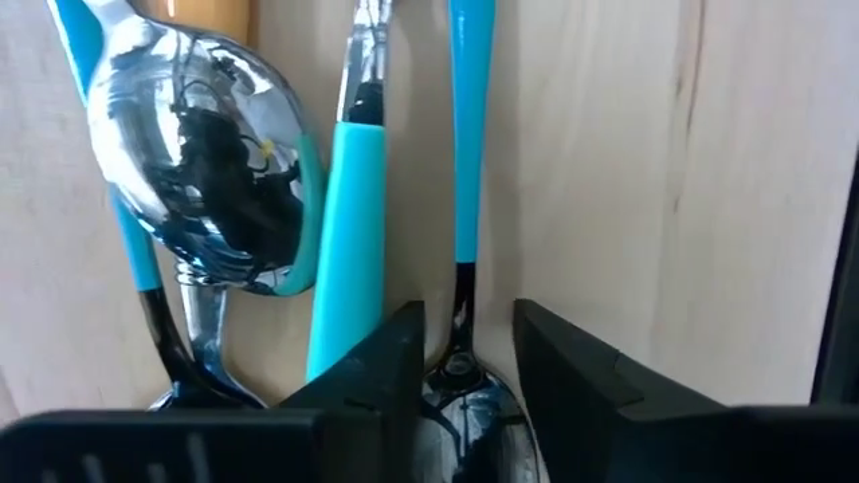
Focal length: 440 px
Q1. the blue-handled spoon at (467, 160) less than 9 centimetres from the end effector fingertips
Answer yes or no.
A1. yes

